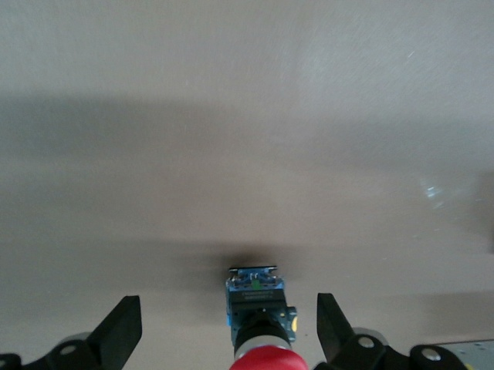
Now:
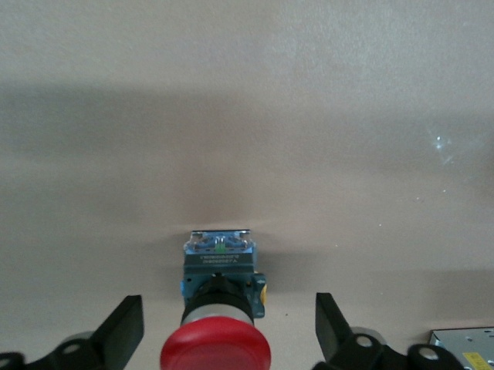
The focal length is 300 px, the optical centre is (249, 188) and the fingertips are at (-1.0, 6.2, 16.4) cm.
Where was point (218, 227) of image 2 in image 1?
[250, 264]
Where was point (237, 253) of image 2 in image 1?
[270, 289]
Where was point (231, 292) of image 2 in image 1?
[272, 324]
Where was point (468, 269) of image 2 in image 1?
[459, 292]
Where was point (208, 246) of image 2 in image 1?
[245, 282]
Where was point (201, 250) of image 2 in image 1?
[241, 287]
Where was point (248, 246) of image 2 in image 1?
[278, 282]
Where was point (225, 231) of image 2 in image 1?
[256, 268]
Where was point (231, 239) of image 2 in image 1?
[262, 275]
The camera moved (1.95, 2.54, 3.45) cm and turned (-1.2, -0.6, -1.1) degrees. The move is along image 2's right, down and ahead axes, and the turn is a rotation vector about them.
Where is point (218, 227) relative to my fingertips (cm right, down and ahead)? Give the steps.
Same point in image 1: (250, 264)
Lens distortion: small
Without the rotation = (250, 264) rotated by (1.2, 0.6, 1.1) degrees = (252, 257)
Parallax in x = 252 − 218 = 34 px
Pixels from centre = 252 − 249 = 3 px
Depth = (focal length × move right − pixels from centre × move ahead) / parallax = (300 × 1.95 − 3 × 3.45) / 34 = (585 − 10.35) / 34 = 574.65 / 34 = 16.9 cm
Right of the camera = (x − centre x) × depth / focal length = (218 − 249) × 16.9 / 300 = -1.7 cm
Down from the camera = (y − centre y) × depth / focal length = (227 − 188) × 16.9 / 300 = 2.2 cm
Offset = (right, down, depth) − fingertips = (-1.7, 2.2, 16.9) − (-1.0, 6.2, 16.4) = (-0.7, -4.0, 0.5) cm
Between the fingers? no
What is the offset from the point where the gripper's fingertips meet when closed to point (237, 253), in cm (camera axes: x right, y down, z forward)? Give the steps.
Same point in image 1: (270, 289)
Lens distortion: small
Without the rotation = (270, 289) rotated by (1.2, 0.6, 1.1) degrees = (271, 283)
Parallax in x = 271 − 237 = 34 px
Pixels from centre = 271 − 249 = 22 px
Depth = (focal length × move right − pixels from centre × move ahead) / parallax = (300 × 1.95 − 22 × 3.45) / 34 = (585 − 75.9) / 34 = 509.1 / 34 = 15.0 cm
Right of the camera = (x − centre x) × depth / focal length = (237 − 249) × 15.0 / 300 = -0.6 cm
Down from the camera = (y − centre y) × depth / focal length = (253 − 188) × 15.0 / 300 = 3.2 cm
Offset = (right, down, depth) − fingertips = (-0.6, 3.2, 15.0) − (-1.0, 6.2, 16.4) = (0.4, -3.0, -1.4) cm
Between the fingers? no
